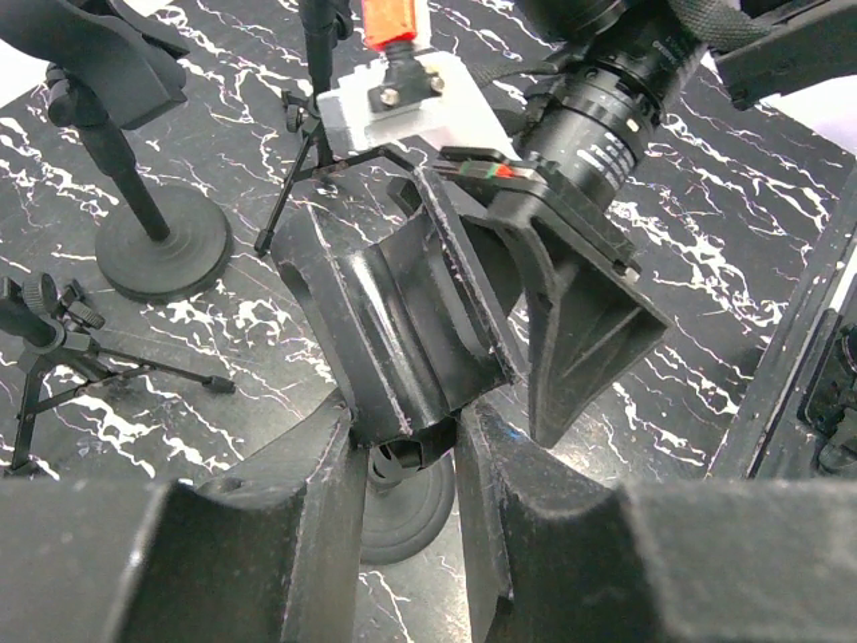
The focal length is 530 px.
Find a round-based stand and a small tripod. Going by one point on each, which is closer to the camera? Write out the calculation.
Round-based stand: at (180, 267), depth ≈ 42.9 cm
Small tripod: at (55, 344), depth ≈ 31.1 cm
Compare the depths: 31.1 < 42.9
Answer: small tripod
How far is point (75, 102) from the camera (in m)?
0.278
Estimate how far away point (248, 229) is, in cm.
46.8
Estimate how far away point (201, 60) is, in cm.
53.5
